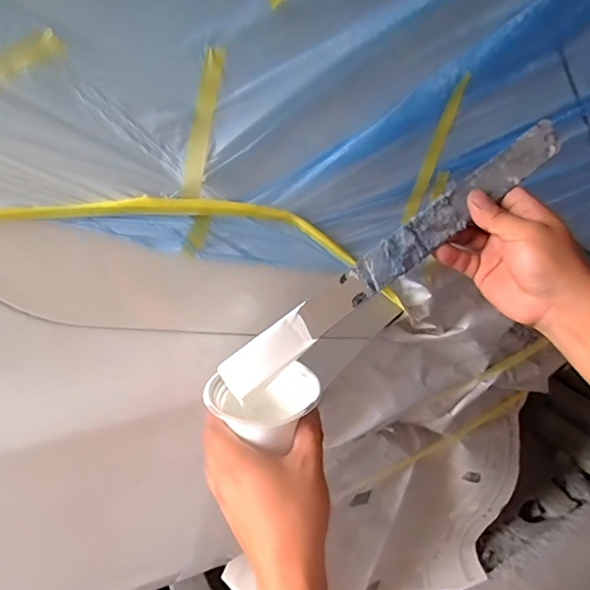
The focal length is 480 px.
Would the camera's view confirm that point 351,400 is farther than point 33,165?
Yes

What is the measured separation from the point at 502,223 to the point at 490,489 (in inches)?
25.53

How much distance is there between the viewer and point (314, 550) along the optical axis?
0.312m

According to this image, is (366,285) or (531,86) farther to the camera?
(531,86)

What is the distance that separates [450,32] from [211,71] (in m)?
0.220

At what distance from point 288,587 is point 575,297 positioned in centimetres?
28.1

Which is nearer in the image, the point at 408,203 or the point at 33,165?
the point at 33,165

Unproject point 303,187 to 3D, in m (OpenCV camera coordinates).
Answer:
(0.007, -0.091, 0.410)

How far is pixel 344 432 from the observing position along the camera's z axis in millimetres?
617

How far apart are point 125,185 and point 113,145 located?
29 millimetres

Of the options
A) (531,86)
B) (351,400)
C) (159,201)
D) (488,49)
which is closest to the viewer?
(159,201)

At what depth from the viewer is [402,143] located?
44.1cm

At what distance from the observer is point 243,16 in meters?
0.356

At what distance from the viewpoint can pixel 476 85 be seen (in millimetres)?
457

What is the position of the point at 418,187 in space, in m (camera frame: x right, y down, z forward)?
(0.118, -0.103, 0.463)

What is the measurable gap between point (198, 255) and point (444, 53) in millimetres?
279

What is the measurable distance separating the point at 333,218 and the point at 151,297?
23.8 centimetres

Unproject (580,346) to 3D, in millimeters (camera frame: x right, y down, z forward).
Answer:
(214, 38, 363)

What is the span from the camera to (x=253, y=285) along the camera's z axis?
0.545 metres

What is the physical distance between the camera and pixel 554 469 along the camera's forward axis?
1126 millimetres

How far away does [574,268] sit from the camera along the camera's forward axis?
360 millimetres

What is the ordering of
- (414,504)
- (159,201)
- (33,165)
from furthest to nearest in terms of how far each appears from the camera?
1. (414,504)
2. (159,201)
3. (33,165)

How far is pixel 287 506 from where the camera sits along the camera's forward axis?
1.071ft
